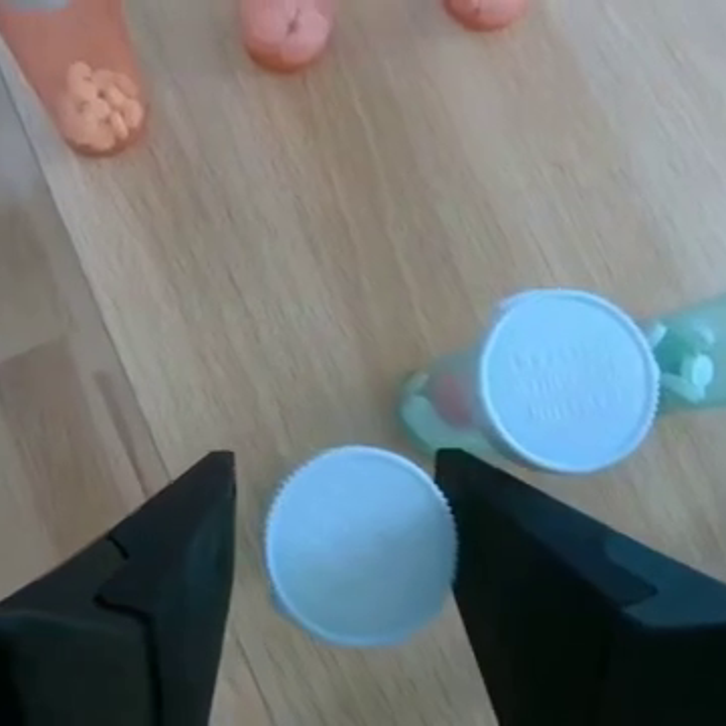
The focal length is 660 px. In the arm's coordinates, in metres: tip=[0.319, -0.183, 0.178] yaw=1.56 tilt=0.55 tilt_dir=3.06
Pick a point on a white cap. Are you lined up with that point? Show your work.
White cap: pixel (361, 545)
Spot straight below the gripper: (347, 475)
Error right in the picture ≈ -0.001 m
Error up in the picture ≈ -0.010 m
Picture right, in the arm's axes = (cos(yaw), sin(yaw)) = (cos(1.56), sin(1.56)) = (0.011, 1.000)
Picture up, in the arm's axes = (-sin(yaw), cos(yaw)) = (-1.000, 0.011)
Move = error right × picture right + error up × picture up = -0.001 × (0.011, 1.000) + (-0.010) × (-1.000, 0.011) = (0.010, -0.001) m
New position = tip + move = (0.319, -0.183) + (0.010, -0.001) = (0.329, -0.184) m
Length of the move = √(0.010² + (-0.001)²) = 0.010 m
Lined up (within 0.02 m)? 0.010 < 0.02, so yes
